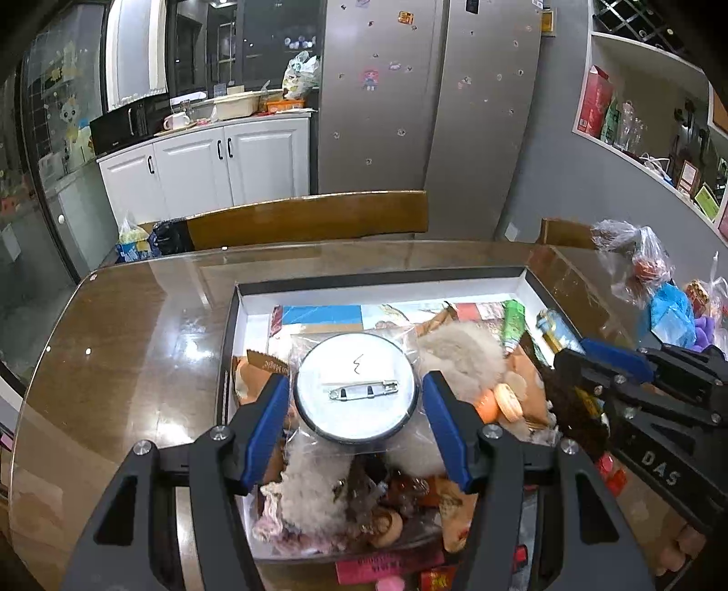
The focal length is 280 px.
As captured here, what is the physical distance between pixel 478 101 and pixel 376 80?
1.392 ft

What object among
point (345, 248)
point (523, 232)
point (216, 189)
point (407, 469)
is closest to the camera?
point (407, 469)

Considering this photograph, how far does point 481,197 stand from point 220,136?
1.333 meters

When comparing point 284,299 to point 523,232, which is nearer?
point 284,299

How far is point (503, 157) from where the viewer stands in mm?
1015

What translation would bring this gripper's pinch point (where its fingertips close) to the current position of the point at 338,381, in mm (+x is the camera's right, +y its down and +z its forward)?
(-8, 0, -8)

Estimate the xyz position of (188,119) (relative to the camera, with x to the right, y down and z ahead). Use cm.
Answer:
(-93.7, -103.0, 108.8)

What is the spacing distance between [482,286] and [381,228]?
222mm

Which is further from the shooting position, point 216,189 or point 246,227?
point 216,189

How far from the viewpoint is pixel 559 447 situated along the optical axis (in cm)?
6.2

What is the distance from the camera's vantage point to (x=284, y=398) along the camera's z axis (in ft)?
0.364

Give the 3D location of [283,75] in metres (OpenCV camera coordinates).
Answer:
(-0.435, -1.364, 1.209)

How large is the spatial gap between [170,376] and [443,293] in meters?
0.276

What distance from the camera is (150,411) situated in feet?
0.584

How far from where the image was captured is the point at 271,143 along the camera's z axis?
4.010 feet

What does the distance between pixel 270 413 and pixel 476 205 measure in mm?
1347

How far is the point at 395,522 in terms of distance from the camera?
4.62 inches

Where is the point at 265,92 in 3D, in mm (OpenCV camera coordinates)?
(-511, -1197, 1178)

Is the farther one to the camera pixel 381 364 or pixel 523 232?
pixel 523 232

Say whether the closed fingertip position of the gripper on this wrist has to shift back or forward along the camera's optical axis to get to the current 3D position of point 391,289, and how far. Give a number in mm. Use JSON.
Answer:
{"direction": "forward", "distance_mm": 133}

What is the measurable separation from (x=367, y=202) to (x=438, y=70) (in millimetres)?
827

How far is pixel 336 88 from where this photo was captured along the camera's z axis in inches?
30.43

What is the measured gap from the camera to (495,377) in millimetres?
140

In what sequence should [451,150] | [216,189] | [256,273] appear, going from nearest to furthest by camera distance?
[256,273], [451,150], [216,189]

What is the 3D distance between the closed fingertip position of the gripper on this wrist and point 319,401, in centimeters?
2.3

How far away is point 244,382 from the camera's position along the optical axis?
0.534 ft

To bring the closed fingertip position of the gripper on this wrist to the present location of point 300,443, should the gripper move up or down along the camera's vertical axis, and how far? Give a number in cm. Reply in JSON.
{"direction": "down", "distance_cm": 3.3}
